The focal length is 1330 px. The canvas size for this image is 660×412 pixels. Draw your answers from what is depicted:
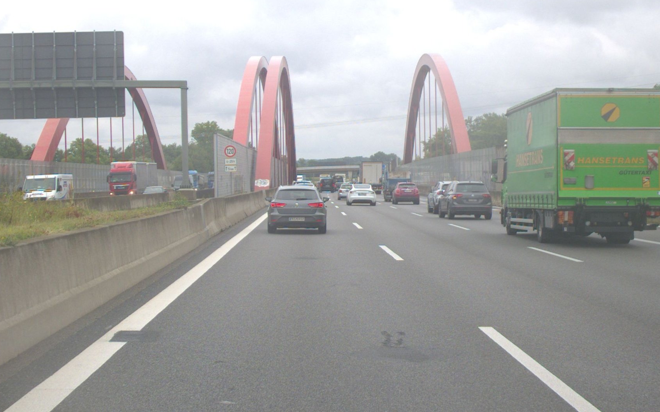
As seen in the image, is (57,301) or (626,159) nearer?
(57,301)

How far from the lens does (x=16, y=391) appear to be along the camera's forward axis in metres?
9.74

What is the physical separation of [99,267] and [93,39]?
207ft

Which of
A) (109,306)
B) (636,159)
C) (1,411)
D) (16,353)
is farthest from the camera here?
(636,159)

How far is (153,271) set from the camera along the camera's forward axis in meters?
20.4

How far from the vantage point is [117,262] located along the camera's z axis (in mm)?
17343

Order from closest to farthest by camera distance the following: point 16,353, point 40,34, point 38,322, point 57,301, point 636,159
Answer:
point 16,353, point 38,322, point 57,301, point 636,159, point 40,34

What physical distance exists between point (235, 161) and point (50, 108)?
11243 millimetres

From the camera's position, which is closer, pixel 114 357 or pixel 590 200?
pixel 114 357

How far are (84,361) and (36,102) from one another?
2680 inches

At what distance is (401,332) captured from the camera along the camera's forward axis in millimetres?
13529

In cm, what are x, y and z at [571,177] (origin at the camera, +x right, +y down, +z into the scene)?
(561, -66, 3101)

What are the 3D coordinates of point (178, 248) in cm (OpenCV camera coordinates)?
(-277, 77, 2442)

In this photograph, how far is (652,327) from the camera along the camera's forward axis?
14.0 metres

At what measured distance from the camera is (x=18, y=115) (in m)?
77.2

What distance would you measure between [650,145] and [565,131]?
2.27 meters

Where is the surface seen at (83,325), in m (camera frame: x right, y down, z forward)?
(-2.61, 1.26, 14.10)

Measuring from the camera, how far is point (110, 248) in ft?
55.2

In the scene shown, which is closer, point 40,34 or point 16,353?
point 16,353

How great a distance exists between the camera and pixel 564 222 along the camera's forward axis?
32.4 metres

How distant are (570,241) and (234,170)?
47.7m

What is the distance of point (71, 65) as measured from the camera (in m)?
77.2

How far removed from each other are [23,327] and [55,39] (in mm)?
67790
